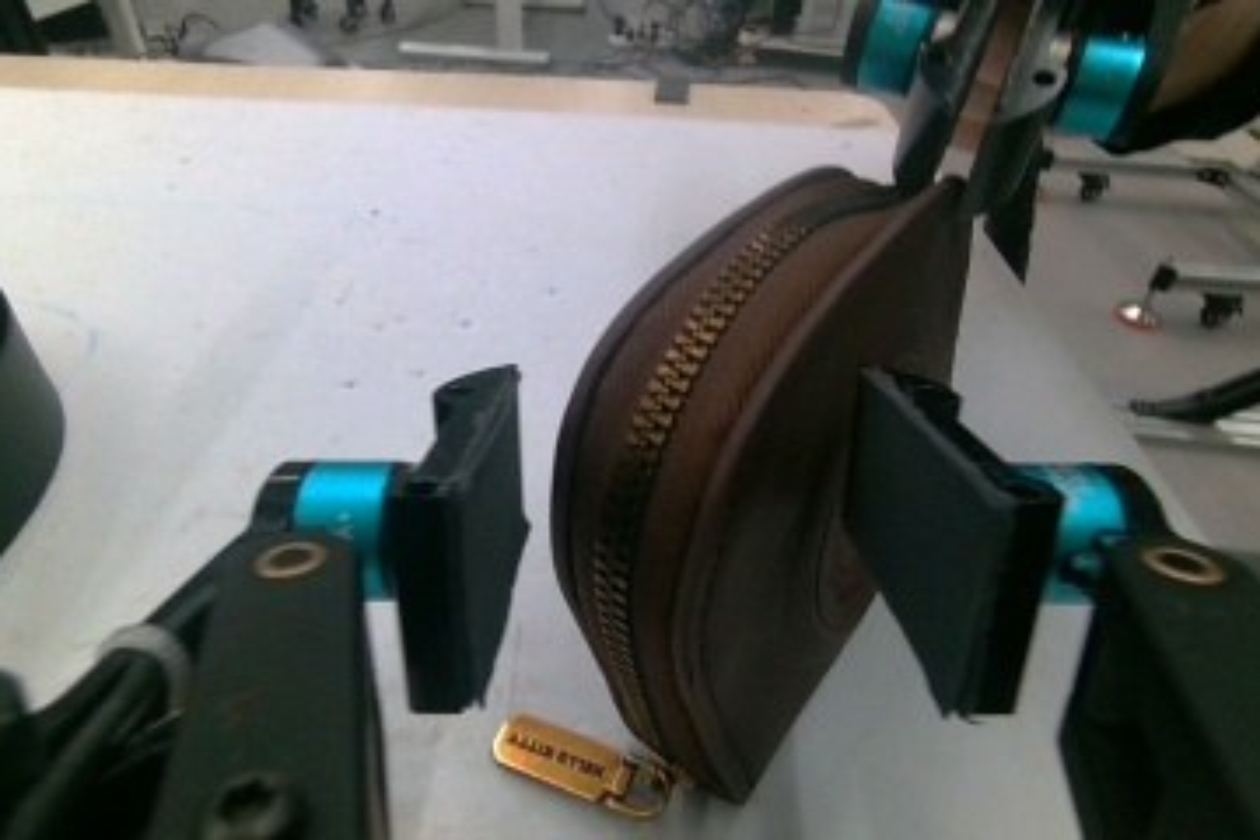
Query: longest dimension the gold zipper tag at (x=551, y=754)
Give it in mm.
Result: About 33 mm, I think.
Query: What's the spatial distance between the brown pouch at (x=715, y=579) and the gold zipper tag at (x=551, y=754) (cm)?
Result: 7.0 cm or so.
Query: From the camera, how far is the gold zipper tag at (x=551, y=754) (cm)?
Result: About 13.7 cm from the camera.
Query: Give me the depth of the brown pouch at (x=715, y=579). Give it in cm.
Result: About 8.7 cm.
